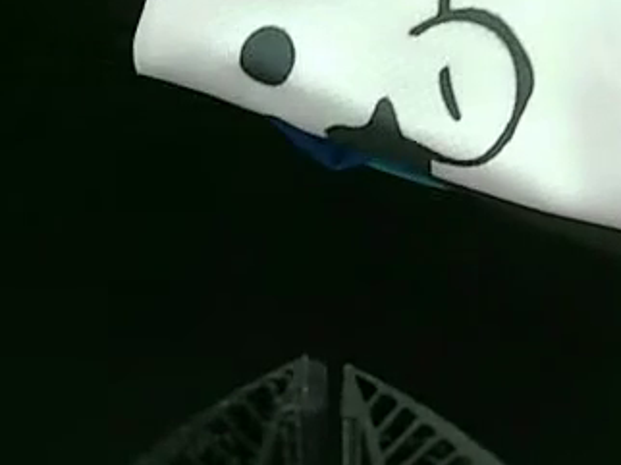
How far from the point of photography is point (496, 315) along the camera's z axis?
0.254 meters

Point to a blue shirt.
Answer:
(355, 159)

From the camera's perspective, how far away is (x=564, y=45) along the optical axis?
15.5 centimetres

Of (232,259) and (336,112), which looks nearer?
(336,112)

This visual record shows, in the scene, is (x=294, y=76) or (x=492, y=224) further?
(x=492, y=224)

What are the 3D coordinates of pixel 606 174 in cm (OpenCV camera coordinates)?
(5.5, -1.1, 16.2)

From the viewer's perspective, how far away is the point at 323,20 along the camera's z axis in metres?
0.159

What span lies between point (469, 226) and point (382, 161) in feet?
0.246

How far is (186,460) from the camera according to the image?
4.28 inches

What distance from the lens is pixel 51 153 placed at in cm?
24.1

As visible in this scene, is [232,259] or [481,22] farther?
[232,259]

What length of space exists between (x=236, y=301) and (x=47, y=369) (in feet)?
0.199

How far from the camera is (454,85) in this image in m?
0.160

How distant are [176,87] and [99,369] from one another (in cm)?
8.8

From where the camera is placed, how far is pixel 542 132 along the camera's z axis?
161 mm

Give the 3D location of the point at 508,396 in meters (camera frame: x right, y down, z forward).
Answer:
(0.060, 0.050, 0.263)

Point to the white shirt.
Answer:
(587, 16)

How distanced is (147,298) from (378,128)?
0.370 feet

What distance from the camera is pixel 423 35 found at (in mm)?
158
